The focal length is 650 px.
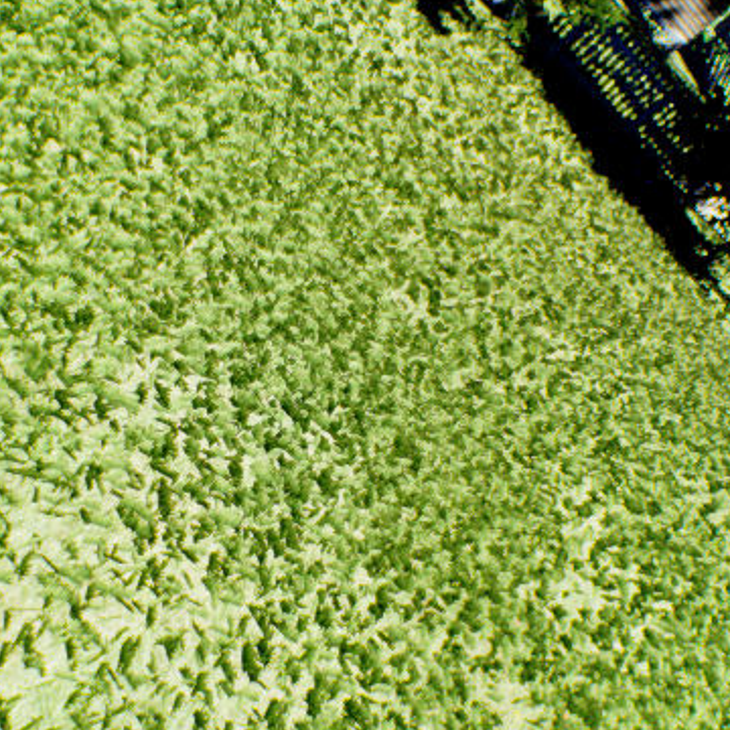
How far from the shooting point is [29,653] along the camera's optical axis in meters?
2.10

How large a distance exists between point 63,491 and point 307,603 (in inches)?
50.7

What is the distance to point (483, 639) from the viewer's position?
12.6ft

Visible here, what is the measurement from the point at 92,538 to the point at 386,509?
6.04ft

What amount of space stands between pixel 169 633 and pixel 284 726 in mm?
651

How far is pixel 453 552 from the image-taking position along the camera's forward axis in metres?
3.97

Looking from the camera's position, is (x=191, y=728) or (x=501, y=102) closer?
(x=191, y=728)

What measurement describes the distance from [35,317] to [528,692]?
11.3 feet

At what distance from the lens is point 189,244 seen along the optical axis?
3.80 m

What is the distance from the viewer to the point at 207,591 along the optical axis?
9.04 feet

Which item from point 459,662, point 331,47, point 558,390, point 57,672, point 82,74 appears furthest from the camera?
point 331,47

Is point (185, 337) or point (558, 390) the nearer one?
point (185, 337)

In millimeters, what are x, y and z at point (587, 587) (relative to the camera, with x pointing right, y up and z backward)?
(1600, -1650, -4917)

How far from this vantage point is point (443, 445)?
175 inches

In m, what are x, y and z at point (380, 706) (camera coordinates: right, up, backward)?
(0.06, -1.66, -3.08)

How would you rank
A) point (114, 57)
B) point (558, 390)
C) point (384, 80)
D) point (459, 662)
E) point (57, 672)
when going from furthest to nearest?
point (384, 80), point (558, 390), point (114, 57), point (459, 662), point (57, 672)

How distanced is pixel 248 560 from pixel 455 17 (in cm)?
1024

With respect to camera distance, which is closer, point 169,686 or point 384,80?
point 169,686

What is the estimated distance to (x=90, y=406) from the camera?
8.98 ft

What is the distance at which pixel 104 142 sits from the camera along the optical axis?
378 cm

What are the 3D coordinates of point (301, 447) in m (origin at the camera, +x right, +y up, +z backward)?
(-0.38, -0.47, -3.62)

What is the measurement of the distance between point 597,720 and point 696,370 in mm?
6599

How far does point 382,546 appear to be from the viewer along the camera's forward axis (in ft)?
11.7
